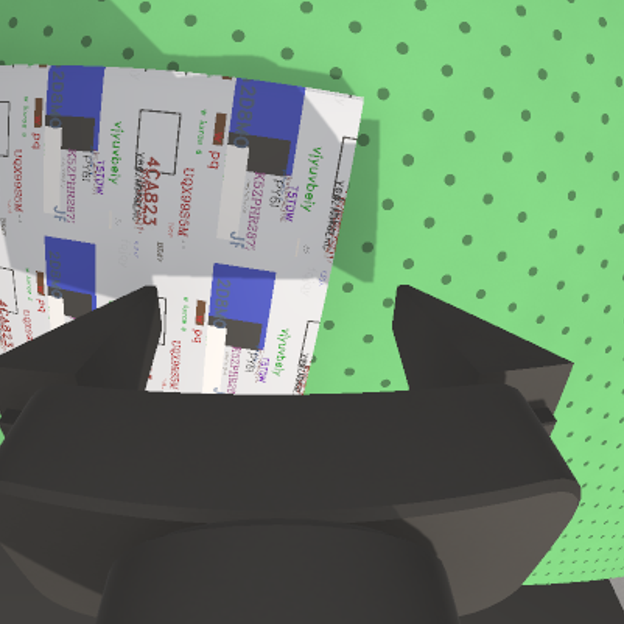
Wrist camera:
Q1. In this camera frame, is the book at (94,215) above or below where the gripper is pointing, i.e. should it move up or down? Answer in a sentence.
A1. For pointing at the book at (94,215), the required shift in the wrist image is up.

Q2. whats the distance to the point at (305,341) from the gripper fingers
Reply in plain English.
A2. Straight-line range from the fingertips to the point at (305,341): 22 millimetres.

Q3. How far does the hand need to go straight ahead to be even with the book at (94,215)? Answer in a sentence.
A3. Counting only the direction the gripper points, the book at (94,215) is ahead of the jaw tips by 11 millimetres.

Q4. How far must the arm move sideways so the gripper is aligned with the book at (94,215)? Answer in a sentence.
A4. Laterally, the book at (94,215) lies away from the gripper tips by 66 millimetres left.

